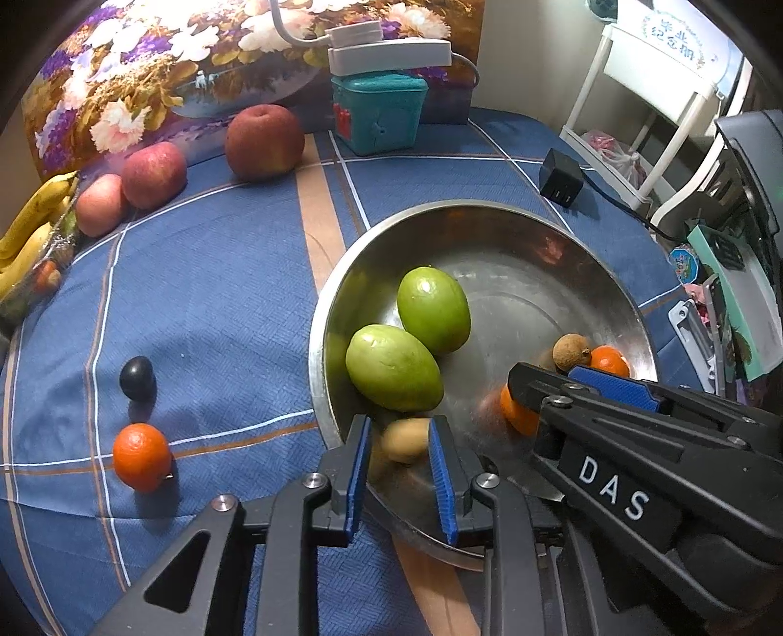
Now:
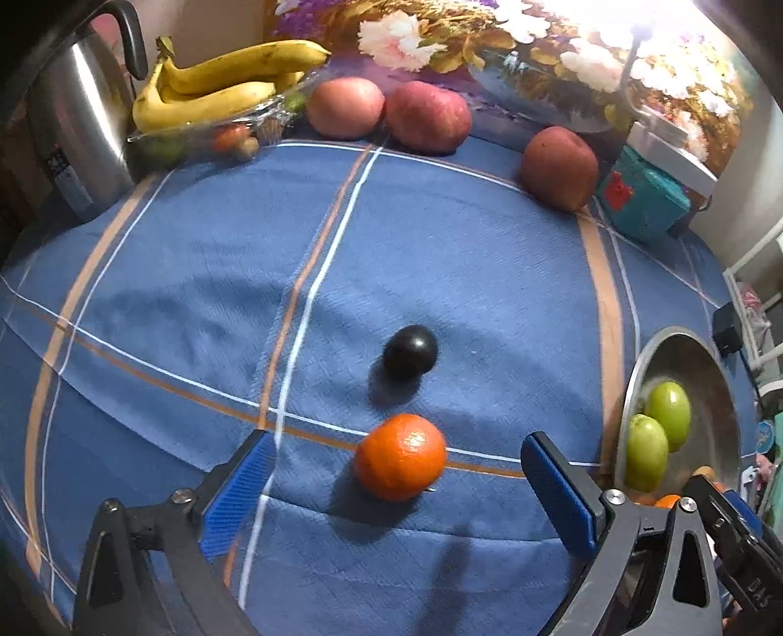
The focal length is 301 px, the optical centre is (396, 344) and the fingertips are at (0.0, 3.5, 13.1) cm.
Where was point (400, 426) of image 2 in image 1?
[122, 434]
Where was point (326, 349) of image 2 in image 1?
[109, 402]
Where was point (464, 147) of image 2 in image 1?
[192, 178]
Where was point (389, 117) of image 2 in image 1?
[126, 196]
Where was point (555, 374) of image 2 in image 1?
[256, 335]
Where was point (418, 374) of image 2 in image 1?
[152, 392]
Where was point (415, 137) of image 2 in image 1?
[144, 200]
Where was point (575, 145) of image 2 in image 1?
[253, 117]
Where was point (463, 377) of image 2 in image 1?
[180, 379]
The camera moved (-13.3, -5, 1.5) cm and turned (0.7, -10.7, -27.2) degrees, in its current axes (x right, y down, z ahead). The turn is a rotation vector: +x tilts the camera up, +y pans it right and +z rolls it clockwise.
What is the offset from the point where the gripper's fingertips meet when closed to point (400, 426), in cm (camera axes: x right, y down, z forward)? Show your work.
Same point in image 1: (122, 434)
Lens distortion: too large to triangulate
Estimated depth ≈ 11.4 cm
Right of the camera = (x - centre x) × depth / focal length = (400 - 396) × 11.4 / 301 = 0.2 cm
Down from the camera = (y - centre y) × depth / focal length = (426 - 344) × 11.4 / 301 = 3.1 cm
Offset = (right, down, depth) - fingertips = (0.2, 3.1, 11.4) - (0.0, 3.5, 13.1) = (0.2, -0.4, -1.7) cm
If I closed now, would that point be between the fingertips? yes
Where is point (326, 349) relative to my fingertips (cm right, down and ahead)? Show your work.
Same point in image 1: (109, 402)
Lens distortion: too large to triangulate
Estimated depth ≈ 15.2 cm
Right of the camera = (x - centre x) × depth / focal length = (326 - 396) × 15.2 / 301 = -3.5 cm
Down from the camera = (y - centre y) × depth / focal length = (349 - 344) × 15.2 / 301 = 0.3 cm
Offset = (right, down, depth) - fingertips = (-3.5, 0.3, 15.2) - (0.0, 3.5, 13.1) = (-3.5, -3.2, 2.1) cm
If I closed now, would that point be between the fingertips? no
